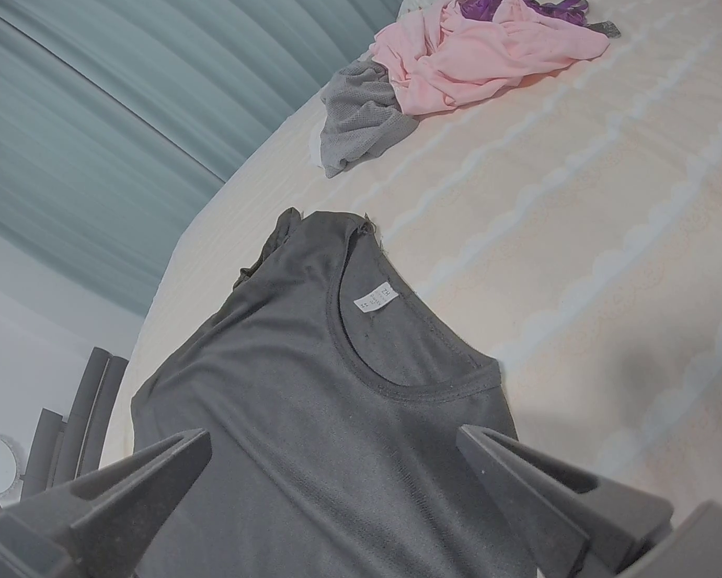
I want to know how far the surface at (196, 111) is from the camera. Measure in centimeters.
~113.8cm
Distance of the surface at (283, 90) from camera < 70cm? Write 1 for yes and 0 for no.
0
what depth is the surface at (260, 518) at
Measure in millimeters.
~162mm
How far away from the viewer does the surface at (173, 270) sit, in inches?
~37.4in
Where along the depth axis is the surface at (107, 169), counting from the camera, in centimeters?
~118.4cm
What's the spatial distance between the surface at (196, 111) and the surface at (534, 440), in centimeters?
~173.5cm
